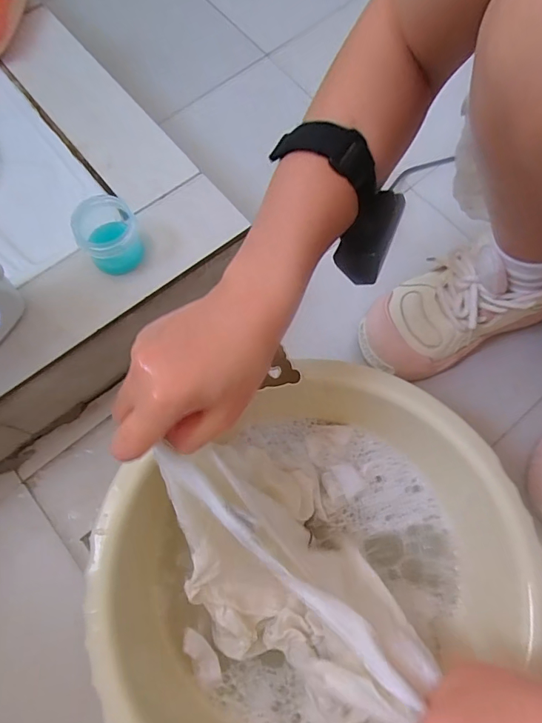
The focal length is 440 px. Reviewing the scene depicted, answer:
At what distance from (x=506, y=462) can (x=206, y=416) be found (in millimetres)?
388

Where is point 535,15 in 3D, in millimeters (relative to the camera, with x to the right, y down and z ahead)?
(92, -120, 161)

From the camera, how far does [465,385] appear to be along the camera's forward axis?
52.2 cm

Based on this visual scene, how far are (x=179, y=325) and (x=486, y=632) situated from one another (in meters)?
0.372

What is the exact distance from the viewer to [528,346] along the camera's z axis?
54.3 centimetres

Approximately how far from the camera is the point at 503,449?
1.634ft

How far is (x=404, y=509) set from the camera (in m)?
0.425

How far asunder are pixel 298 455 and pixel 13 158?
0.431 meters

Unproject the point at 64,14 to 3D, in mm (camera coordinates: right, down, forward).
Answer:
(-322, -537, 687)

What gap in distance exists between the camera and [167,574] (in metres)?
0.395

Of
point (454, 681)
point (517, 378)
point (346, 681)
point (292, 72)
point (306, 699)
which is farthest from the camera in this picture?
point (292, 72)

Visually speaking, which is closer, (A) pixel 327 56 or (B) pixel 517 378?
(B) pixel 517 378

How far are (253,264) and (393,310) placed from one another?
0.268 meters

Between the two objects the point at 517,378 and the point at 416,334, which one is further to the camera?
the point at 517,378

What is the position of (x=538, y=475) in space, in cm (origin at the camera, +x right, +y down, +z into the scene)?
(28.2, 12.1, 47.3)

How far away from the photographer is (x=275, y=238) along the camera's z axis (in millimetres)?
272

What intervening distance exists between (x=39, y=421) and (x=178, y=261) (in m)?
0.230

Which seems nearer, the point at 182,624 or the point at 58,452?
the point at 182,624

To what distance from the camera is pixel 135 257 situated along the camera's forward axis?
1.320ft

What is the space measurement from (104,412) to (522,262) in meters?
0.446

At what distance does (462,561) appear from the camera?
40.7cm

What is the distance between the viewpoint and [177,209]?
44.4cm

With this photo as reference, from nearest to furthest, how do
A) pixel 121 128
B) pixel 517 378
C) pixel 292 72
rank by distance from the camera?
pixel 121 128, pixel 517 378, pixel 292 72
